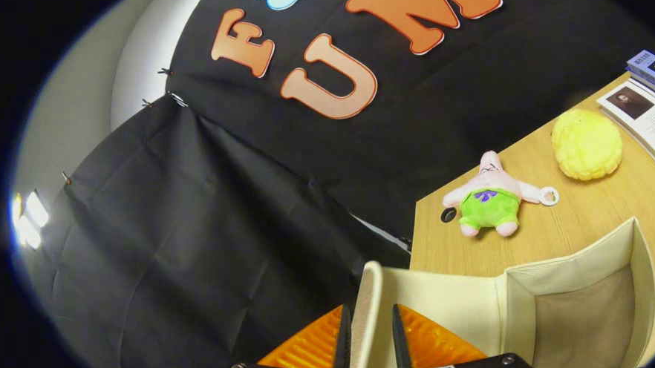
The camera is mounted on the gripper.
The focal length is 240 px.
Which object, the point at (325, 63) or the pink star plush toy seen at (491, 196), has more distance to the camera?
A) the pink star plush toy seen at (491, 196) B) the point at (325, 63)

B

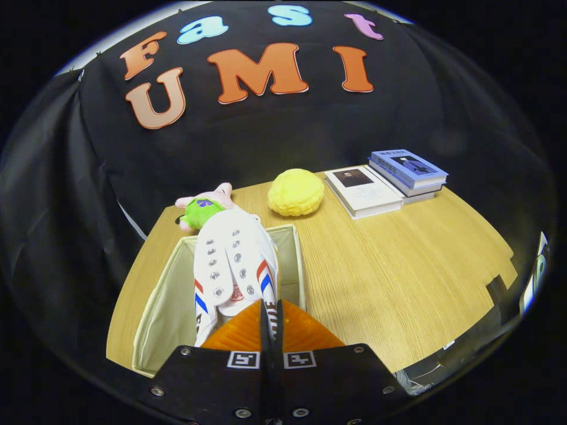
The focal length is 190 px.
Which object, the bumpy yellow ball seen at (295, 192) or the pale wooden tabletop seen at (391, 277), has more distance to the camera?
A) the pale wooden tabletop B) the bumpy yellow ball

B

